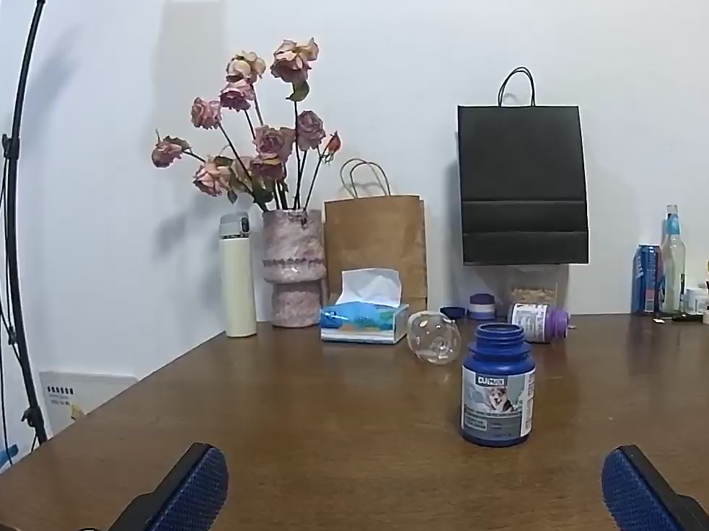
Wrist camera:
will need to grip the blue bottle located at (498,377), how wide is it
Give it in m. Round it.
Roughly 0.06 meters.

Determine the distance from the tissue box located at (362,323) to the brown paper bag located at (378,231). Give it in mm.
It's about 250 millimeters.

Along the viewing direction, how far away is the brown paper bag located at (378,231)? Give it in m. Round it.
Around 0.89 meters.

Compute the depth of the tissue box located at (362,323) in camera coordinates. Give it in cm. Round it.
About 73 centimeters.

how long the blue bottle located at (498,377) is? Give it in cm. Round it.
Probably 11 centimeters.

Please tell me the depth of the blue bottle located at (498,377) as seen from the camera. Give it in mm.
I'd say 354 millimeters.

